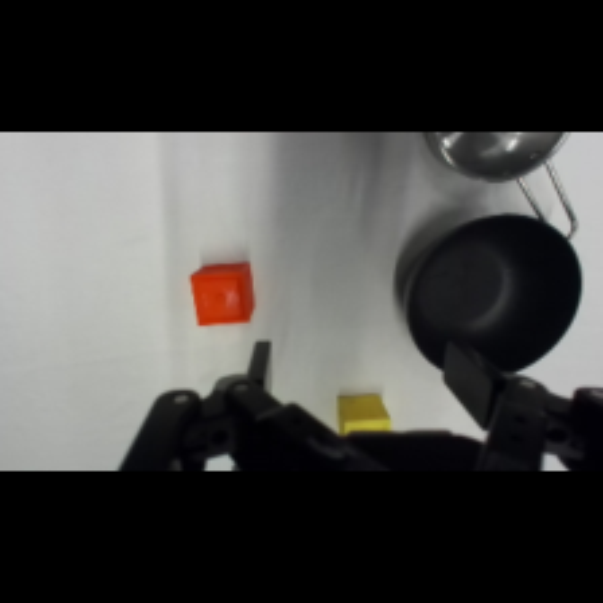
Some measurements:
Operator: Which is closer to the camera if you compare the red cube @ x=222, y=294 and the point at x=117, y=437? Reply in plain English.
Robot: Of the red cube @ x=222, y=294 and the point at x=117, y=437, the shallower in depth is the red cube @ x=222, y=294.
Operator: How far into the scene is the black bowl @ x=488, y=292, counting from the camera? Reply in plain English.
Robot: The distance between the camera and the black bowl @ x=488, y=292 comes out to 38.4 centimeters.
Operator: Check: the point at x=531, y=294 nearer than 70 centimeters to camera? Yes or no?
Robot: yes
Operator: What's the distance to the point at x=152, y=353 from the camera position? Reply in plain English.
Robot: The point at x=152, y=353 lies at roughly 40.7 centimeters from the camera.
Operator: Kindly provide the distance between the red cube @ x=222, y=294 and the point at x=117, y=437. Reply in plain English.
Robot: A straight line from the red cube @ x=222, y=294 to the point at x=117, y=437 would be 27.6 centimeters long.
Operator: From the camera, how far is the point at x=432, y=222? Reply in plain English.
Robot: The z-distance from the camera to the point at x=432, y=222 is 36.7 centimeters.
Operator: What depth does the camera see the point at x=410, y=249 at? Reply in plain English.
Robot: The depth at the point at x=410, y=249 is 37.5 centimeters.
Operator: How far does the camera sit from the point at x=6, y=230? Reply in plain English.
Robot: The picture puts the point at x=6, y=230 at a depth of 36.1 centimeters.
